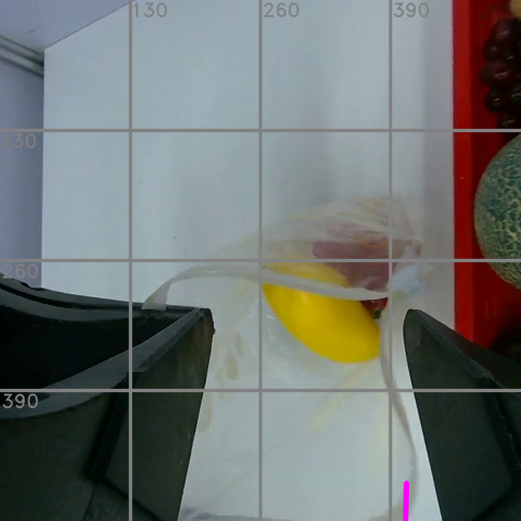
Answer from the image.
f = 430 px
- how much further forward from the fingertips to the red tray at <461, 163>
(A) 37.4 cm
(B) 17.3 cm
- (B) 17.3 cm
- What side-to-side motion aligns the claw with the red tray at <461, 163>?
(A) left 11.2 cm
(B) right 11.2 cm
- (B) right 11.2 cm
